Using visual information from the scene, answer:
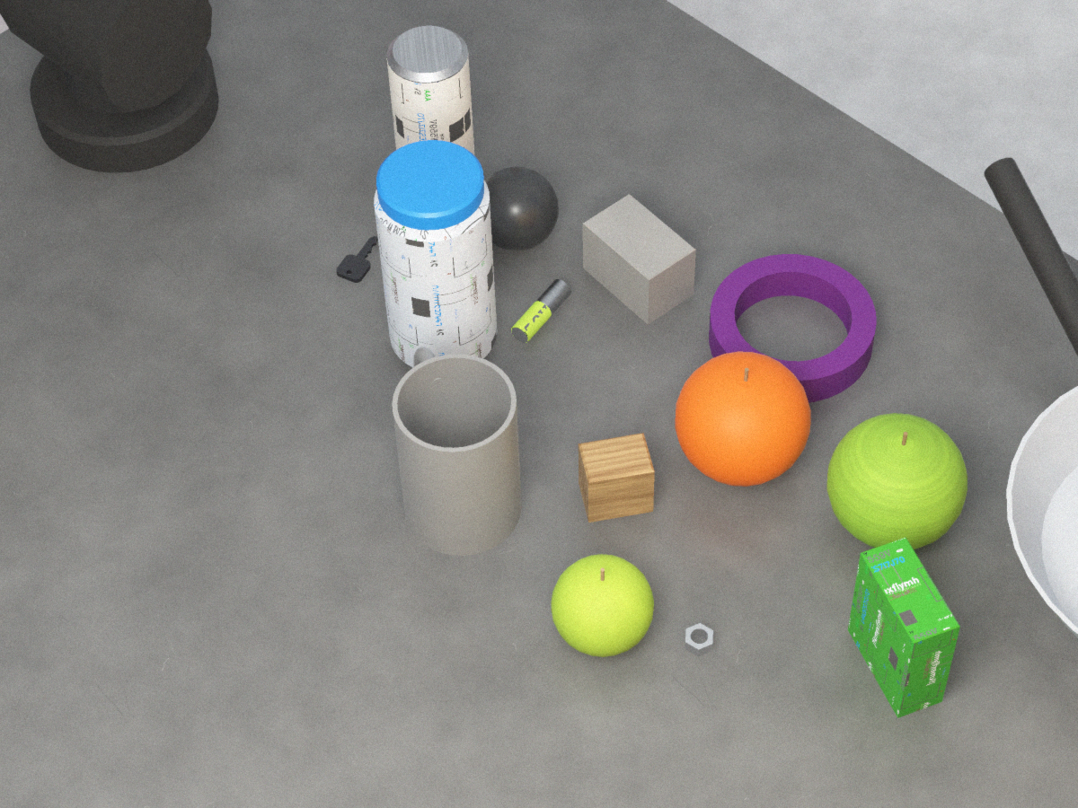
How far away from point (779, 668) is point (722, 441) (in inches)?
5.50

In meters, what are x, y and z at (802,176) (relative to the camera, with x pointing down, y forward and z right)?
(-0.159, 1.544, 0.184)

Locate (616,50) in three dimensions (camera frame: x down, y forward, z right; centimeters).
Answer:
(-26.0, 162.6, 5.7)

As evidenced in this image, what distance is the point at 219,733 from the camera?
4.203 feet

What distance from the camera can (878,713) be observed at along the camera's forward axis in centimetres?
128.0

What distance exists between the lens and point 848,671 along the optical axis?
129.8 centimetres

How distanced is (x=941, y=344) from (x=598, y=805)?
1.329ft

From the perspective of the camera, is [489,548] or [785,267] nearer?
[489,548]

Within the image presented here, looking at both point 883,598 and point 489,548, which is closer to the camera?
point 883,598

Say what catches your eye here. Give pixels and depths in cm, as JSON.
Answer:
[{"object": "box", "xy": [902, 627], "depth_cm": 122.2}, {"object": "block", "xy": [615, 477], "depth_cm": 133.4}]

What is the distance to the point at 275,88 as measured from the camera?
1610mm

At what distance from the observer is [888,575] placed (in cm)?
123.9

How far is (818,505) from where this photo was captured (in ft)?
4.500

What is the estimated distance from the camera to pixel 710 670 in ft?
4.266

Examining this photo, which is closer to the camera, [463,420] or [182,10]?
[463,420]

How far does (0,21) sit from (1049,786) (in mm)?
1721

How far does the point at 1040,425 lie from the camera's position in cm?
135.2

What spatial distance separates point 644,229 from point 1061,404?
29.2cm
